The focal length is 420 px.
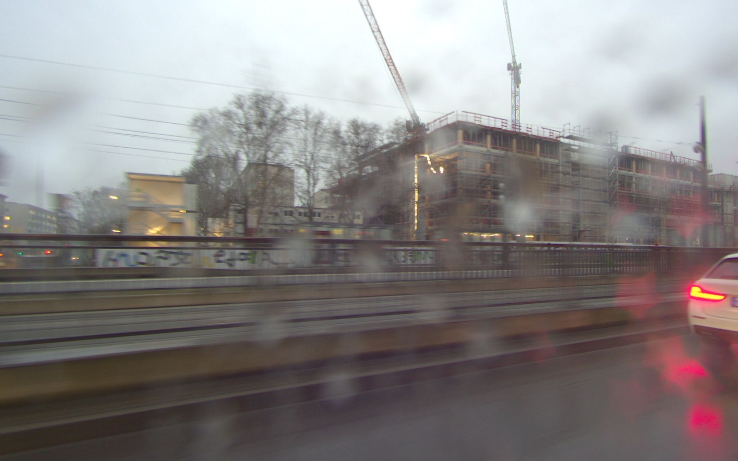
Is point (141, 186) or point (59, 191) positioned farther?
point (141, 186)

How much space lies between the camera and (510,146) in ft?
53.8

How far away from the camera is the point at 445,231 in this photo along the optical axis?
32402mm

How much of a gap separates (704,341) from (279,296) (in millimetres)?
8225

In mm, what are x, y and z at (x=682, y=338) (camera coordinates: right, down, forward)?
(3882, 1292, 5119)

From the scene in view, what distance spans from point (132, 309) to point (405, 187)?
150 feet

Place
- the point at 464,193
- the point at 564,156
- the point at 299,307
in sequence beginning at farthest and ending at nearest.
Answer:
the point at 564,156 > the point at 464,193 > the point at 299,307

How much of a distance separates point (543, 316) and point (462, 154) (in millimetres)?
55350

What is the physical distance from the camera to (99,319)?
8.54 m

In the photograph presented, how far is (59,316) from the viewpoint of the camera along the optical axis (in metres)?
8.24

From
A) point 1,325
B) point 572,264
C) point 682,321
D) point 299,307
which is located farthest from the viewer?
point 299,307

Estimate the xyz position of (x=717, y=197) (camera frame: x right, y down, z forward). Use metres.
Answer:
(4.28, -0.39, 5.10)

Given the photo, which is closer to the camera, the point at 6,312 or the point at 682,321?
the point at 682,321

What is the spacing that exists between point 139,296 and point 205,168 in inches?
1979

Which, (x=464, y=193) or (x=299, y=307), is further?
(x=464, y=193)

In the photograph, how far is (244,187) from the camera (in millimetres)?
59675

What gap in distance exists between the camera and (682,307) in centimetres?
529

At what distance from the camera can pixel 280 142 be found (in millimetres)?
11447

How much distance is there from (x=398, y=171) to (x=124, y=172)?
90.7 ft

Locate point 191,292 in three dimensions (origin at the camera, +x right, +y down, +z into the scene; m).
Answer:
(-3.89, 1.32, 9.38)

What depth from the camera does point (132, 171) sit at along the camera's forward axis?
128 ft

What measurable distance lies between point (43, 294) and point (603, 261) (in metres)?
10.5

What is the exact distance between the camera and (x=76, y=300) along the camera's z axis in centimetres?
842
